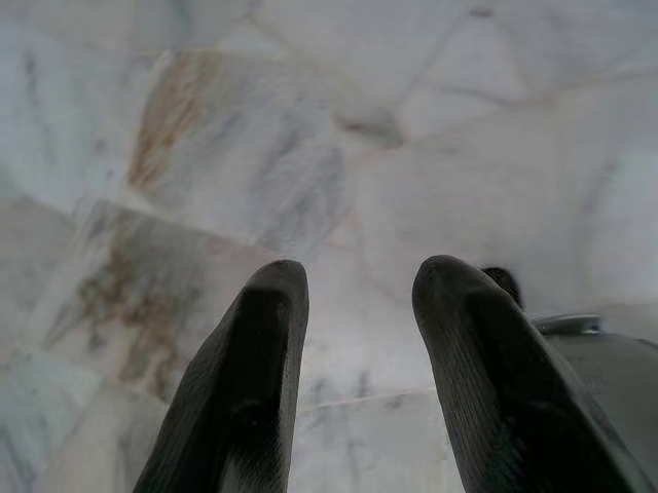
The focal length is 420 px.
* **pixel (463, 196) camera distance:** 25.9 inches
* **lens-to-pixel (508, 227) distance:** 25.2 inches
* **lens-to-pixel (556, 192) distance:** 24.6 inches
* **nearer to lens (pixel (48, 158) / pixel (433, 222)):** pixel (433, 222)
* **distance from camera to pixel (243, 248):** 29.8 inches
